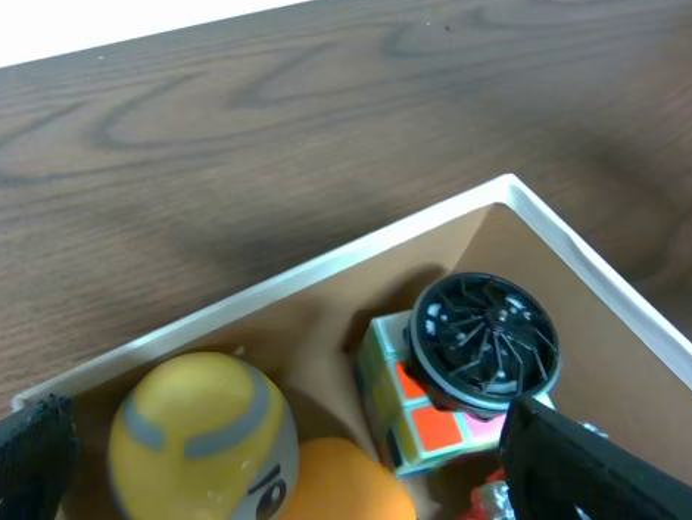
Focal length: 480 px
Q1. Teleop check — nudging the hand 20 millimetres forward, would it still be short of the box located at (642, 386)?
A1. Yes

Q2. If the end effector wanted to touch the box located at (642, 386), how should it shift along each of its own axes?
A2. 121 millimetres to the right / 36 millimetres down / 52 millimetres forward

